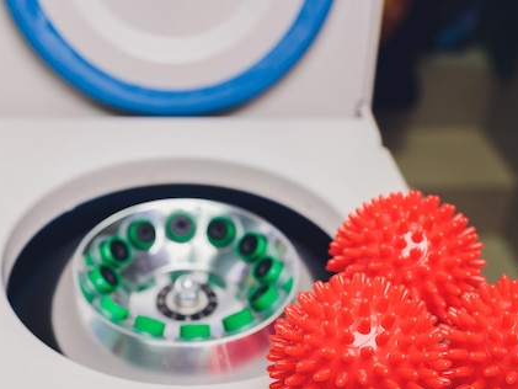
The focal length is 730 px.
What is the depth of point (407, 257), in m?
0.406
